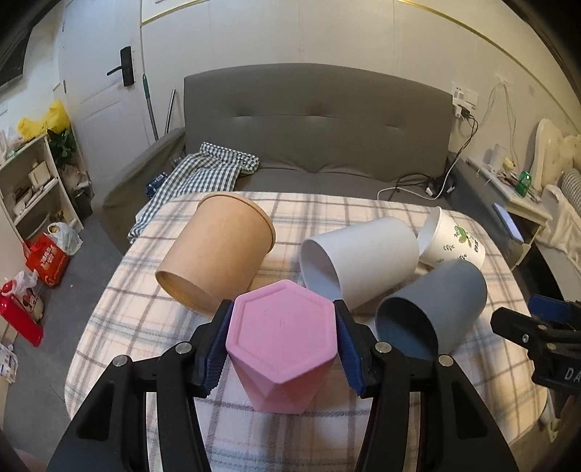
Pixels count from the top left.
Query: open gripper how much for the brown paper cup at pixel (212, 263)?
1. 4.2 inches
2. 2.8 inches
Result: 2.
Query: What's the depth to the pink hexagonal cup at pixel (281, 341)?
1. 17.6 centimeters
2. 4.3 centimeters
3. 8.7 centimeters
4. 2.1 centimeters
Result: 3.
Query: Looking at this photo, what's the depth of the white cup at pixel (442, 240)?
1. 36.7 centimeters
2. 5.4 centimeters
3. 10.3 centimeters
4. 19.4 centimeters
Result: 4.
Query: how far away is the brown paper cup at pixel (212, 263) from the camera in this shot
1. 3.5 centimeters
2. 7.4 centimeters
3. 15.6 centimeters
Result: 3.
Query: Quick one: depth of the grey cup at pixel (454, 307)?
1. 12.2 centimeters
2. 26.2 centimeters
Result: 1.
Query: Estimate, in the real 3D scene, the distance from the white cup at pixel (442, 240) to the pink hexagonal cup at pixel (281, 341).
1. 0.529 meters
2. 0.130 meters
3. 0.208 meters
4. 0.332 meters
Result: 3.
